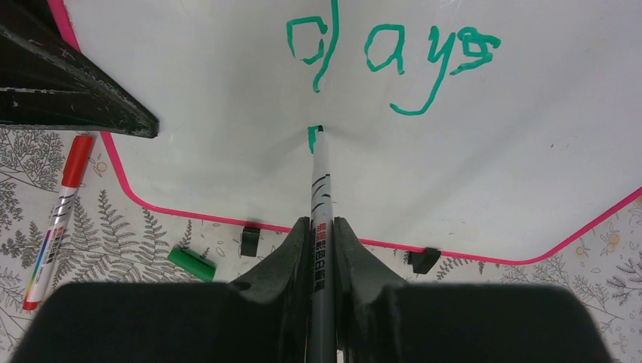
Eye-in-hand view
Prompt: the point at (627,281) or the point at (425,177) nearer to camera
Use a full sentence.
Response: Looking at the point at (627,281) and the point at (425,177), the camera sits closer to the point at (425,177).

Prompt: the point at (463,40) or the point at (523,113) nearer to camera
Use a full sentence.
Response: Looking at the point at (463,40) and the point at (523,113), the camera sits closer to the point at (463,40).

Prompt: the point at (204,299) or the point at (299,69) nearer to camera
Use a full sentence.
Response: Looking at the point at (204,299) and the point at (299,69), the camera sits closer to the point at (204,299).

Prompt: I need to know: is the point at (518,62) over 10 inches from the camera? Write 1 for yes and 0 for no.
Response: 0

